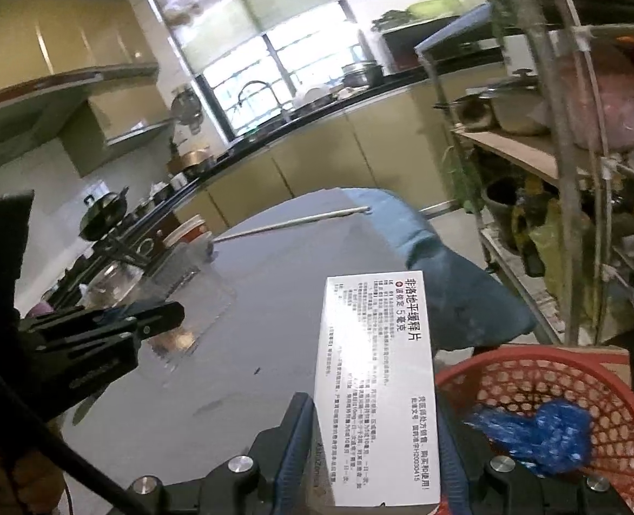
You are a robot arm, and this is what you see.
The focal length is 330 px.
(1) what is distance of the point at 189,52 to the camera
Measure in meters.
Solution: About 1.951m from the camera.
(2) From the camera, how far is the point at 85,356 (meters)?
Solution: Looks like 0.126m.
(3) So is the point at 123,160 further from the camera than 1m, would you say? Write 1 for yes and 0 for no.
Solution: 1
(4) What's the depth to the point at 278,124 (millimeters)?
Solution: I'd say 1875mm.
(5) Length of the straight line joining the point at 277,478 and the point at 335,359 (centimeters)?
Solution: Estimated: 6.0cm.
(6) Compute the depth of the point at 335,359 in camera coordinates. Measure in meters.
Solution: Roughly 0.125m from the viewpoint.
